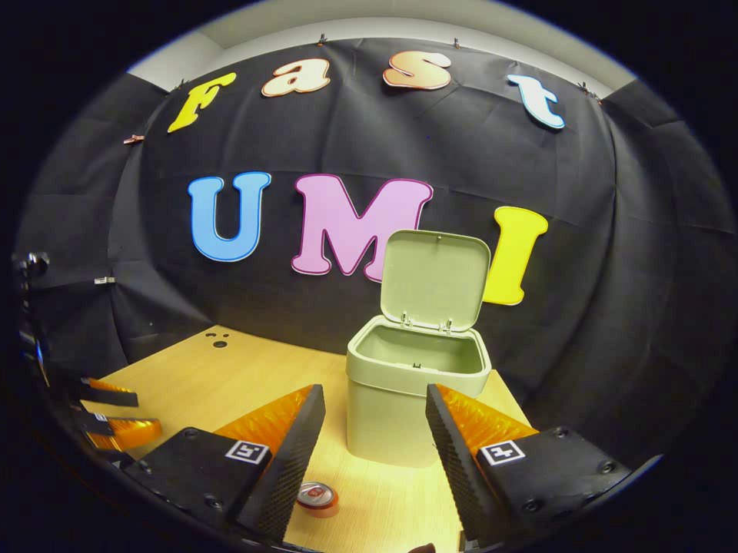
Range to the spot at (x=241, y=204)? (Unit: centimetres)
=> It's 61.6 centimetres away.
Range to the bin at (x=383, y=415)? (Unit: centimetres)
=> It's 30.5 centimetres away.
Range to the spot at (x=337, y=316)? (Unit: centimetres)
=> It's 72.6 centimetres away.
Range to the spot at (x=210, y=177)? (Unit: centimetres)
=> It's 58.3 centimetres away.
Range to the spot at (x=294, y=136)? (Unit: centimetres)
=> It's 56.0 centimetres away.
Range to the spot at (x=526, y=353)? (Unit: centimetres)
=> It's 64.8 centimetres away.
